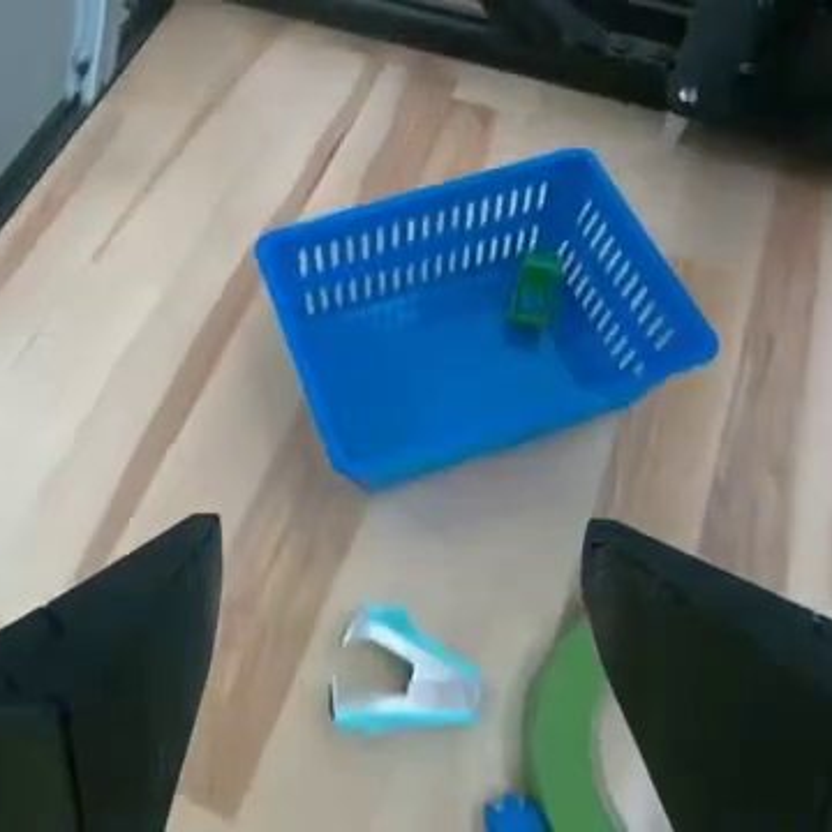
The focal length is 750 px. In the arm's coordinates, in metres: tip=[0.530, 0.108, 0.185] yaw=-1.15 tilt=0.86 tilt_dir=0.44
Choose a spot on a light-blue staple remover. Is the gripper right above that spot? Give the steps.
Light-blue staple remover: pixel (407, 671)
Spot straight below the gripper: (379, 712)
Gap right in the image: about 0.010 m
Gap up in the image: about 0.015 m
Image right, in the arm's axes = (cos(yaw), sin(yaw)) = (cos(-1.15), sin(-1.15)) = (0.408, -0.913)
Image up, in the arm's axes = (-sin(yaw), cos(yaw)) = (0.913, 0.408)
Move = gap right * image right + gap up * image up = 0.010 * (0.408, -0.913) + 0.015 * (0.913, 0.408) = (0.018, -0.003) m
New position = tip + move = (0.530, 0.108) + (0.018, -0.003) = (0.548, 0.105) m
Length of the move = sqrt(0.018^2 + (-0.003)^2) = 0.018 m
Lined up (within 0.02 m)? 0.018 < 0.02, so yes
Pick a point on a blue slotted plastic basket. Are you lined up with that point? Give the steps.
Blue slotted plastic basket: pixel (484, 313)
Spot straight below the gripper: (379, 712)
Gap right in the image: about 0.053 m
Gap up in the image: about 0.178 m
Image right, in the arm's axes = (cos(yaw), sin(yaw)) = (cos(-1.15), sin(-1.15)) = (0.408, -0.913)
Image up, in the arm's axes = (-sin(yaw), cos(yaw)) = (0.913, 0.408)
Move = gap right * image right + gap up * image up = 0.053 * (0.408, -0.913) + 0.178 * (0.913, 0.408) = (0.184, 0.024) m
New position = tip + move = (0.530, 0.108) + (0.184, 0.024) = (0.714, 0.132) m
Length of the move = sqrt(0.184^2 + 0.024^2) = 0.186 m
Lined up (within 0.02 m)? 0.186 >= 0.02, so no
